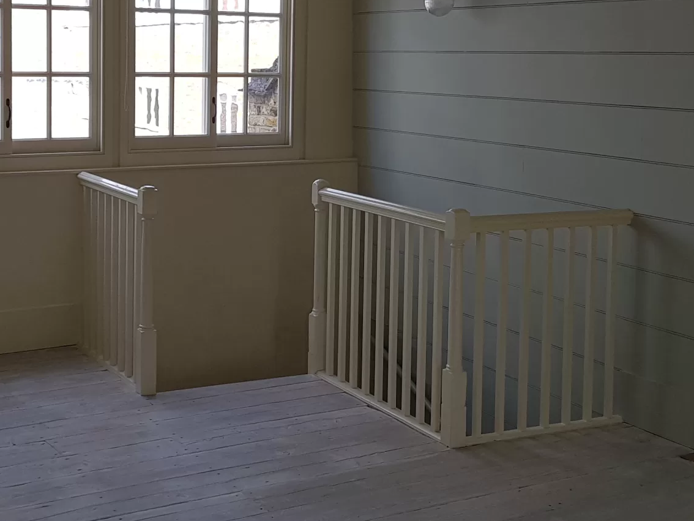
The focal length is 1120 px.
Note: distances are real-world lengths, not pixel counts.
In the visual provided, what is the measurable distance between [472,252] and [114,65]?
6.77 feet

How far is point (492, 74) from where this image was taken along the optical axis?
17.2ft

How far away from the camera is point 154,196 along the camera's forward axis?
469 cm

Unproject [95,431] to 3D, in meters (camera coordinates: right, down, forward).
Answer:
(-0.98, 0.66, 4.43)

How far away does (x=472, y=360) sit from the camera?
508 centimetres

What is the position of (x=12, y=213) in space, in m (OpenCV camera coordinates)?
(-1.65, -0.23, 5.47)

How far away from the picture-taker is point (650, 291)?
450 centimetres

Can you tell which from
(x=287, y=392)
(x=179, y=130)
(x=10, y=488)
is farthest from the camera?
(x=179, y=130)

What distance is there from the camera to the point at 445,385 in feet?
14.3

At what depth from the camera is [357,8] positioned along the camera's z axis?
20.6 feet

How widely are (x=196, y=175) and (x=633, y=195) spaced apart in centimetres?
240

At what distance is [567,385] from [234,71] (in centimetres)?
260

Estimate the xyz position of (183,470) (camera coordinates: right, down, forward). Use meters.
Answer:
(-0.58, 0.73, 4.05)

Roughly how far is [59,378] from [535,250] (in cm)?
222

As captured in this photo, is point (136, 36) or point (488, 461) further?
point (136, 36)

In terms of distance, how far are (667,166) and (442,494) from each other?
5.05ft

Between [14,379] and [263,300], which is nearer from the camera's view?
[14,379]

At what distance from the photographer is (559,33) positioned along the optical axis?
4.82 m

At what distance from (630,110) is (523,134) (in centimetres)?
69

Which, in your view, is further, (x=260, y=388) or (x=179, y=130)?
(x=179, y=130)

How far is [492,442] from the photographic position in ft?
14.5

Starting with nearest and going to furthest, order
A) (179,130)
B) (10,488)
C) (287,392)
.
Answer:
(10,488)
(287,392)
(179,130)

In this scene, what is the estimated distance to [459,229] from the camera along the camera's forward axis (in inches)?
166
